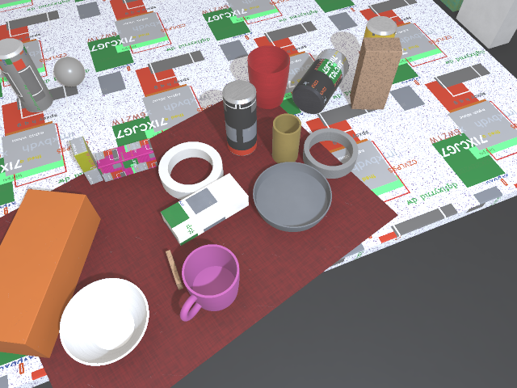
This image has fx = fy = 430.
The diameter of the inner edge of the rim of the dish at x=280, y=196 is 0.123 m.
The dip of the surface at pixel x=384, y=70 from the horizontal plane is 90 degrees.
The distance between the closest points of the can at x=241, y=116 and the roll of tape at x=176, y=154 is 0.026 m.
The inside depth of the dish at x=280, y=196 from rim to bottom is 0.017 m.
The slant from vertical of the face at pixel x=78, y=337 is 36 degrees.
